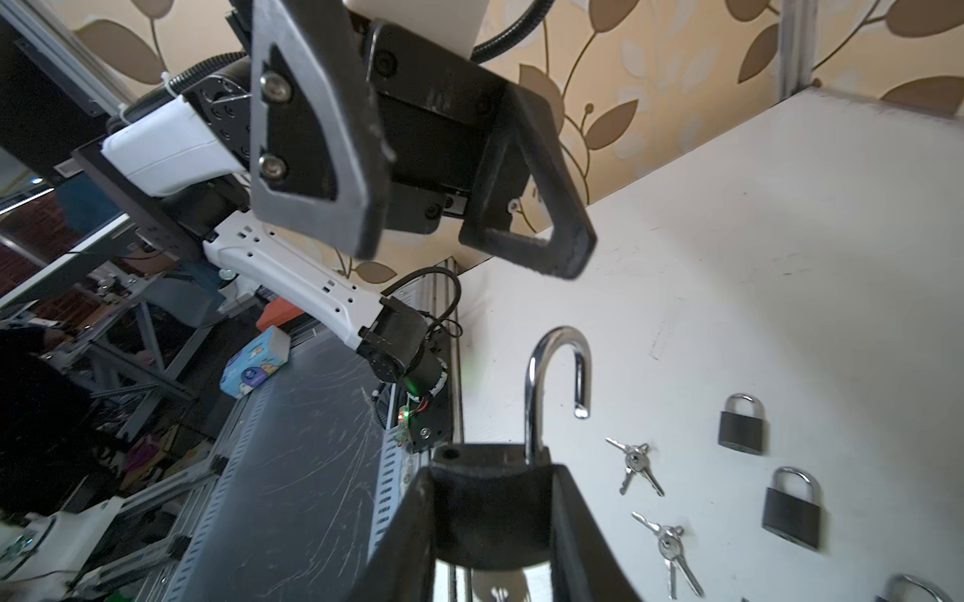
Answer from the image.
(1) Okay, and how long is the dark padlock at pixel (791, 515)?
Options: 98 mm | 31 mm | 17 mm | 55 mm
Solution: 55 mm
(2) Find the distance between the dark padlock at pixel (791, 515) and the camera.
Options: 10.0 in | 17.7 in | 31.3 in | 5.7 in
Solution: 10.0 in
